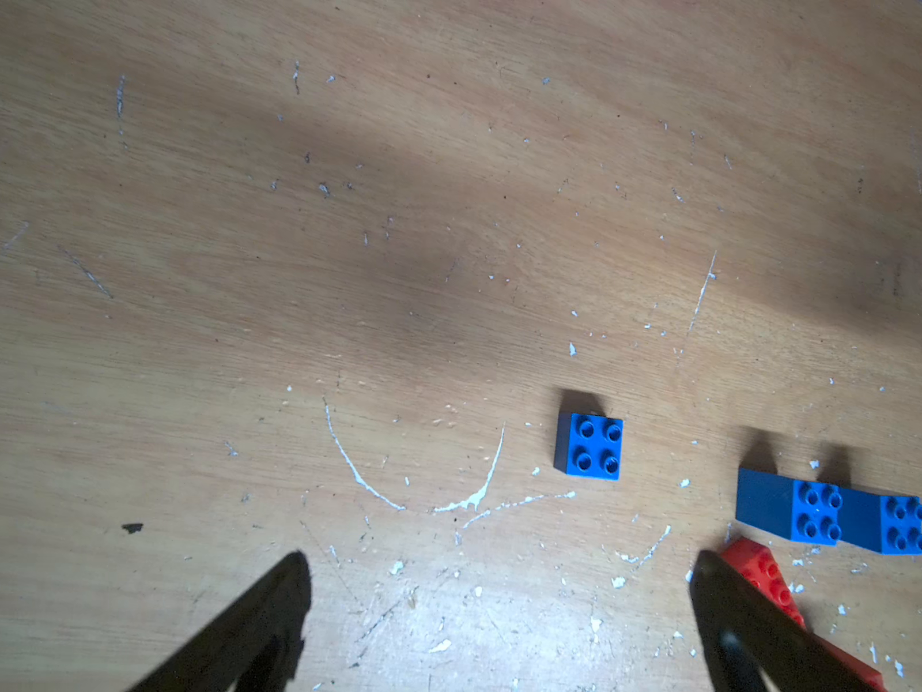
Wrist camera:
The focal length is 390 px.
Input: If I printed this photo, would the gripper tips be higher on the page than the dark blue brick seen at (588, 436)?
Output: No
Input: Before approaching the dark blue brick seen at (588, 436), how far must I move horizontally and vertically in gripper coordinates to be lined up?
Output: Right 5.4 cm, down 5.0 cm
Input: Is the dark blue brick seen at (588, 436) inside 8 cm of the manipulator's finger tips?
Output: No
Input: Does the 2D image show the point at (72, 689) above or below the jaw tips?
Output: Below
